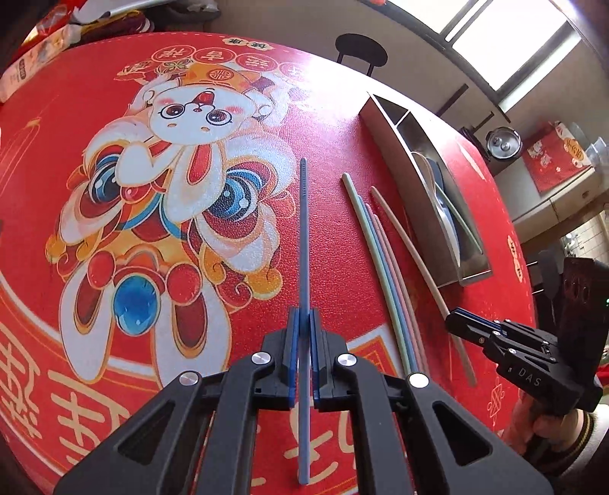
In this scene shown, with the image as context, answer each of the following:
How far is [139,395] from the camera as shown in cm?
9.9

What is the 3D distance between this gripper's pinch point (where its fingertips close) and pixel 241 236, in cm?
7.3

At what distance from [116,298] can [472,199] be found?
0.522 metres

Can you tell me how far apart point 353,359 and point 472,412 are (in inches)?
10.48

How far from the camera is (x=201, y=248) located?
0.152 meters

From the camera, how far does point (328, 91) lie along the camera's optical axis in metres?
0.302

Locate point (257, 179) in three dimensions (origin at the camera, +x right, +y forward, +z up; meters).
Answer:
(-0.038, 0.189, 0.062)

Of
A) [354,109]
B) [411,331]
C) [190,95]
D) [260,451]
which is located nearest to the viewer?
[260,451]

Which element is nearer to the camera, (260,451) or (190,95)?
(260,451)

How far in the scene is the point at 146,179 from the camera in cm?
15.2

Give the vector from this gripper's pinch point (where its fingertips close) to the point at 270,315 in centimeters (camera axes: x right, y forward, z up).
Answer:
(-2.1, 2.2, -0.7)

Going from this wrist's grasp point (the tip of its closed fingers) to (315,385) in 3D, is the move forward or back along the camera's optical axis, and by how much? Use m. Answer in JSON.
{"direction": "back", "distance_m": 0.057}

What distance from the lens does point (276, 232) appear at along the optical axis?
0.177m

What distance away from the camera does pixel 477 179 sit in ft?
1.391

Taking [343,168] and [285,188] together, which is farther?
[343,168]

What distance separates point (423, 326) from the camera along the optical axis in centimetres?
19.6

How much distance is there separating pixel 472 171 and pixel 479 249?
0.330 meters

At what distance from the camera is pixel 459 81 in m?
0.856

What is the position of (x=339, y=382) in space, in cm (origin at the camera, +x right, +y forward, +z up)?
(1.3, 7.4, -4.6)

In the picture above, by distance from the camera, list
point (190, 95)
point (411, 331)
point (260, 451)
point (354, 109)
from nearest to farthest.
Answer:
1. point (260, 451)
2. point (411, 331)
3. point (190, 95)
4. point (354, 109)

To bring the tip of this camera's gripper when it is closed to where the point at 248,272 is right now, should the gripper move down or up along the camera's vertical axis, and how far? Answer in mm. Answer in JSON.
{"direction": "up", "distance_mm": 22}

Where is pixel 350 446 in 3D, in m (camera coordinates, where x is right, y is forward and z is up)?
(0.037, 0.131, -0.147)

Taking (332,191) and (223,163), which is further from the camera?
(332,191)

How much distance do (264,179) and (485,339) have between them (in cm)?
22.7

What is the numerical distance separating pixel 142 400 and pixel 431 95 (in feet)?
5.339

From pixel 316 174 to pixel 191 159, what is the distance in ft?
0.382

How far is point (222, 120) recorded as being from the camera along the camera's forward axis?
0.202 metres
